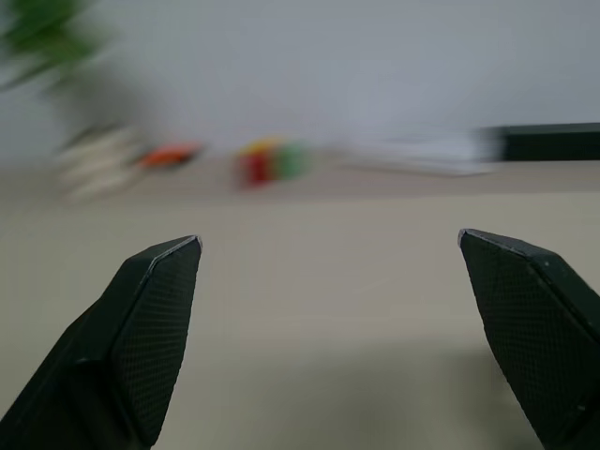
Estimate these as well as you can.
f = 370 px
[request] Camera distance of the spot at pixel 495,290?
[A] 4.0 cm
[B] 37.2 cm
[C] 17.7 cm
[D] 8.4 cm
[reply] [D] 8.4 cm
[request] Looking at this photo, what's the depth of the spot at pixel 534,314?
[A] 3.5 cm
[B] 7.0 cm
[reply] [B] 7.0 cm
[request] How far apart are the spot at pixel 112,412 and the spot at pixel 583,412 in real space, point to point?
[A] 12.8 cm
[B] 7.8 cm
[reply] [B] 7.8 cm
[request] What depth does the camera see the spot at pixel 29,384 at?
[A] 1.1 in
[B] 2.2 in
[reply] [B] 2.2 in
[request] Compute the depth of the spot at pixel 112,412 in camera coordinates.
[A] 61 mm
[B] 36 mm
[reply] [A] 61 mm
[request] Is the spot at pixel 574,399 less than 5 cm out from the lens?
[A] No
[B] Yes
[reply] [A] No
